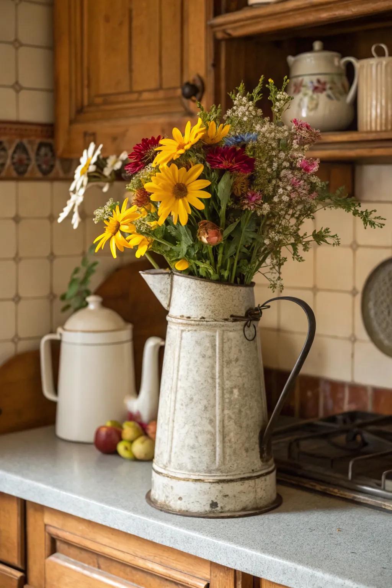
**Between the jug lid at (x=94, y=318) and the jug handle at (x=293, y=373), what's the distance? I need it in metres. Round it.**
0.6 metres

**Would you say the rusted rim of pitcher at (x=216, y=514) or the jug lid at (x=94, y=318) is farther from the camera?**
The jug lid

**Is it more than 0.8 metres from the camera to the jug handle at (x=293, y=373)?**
Yes

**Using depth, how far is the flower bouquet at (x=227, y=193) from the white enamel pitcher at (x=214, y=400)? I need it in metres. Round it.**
0.3 metres

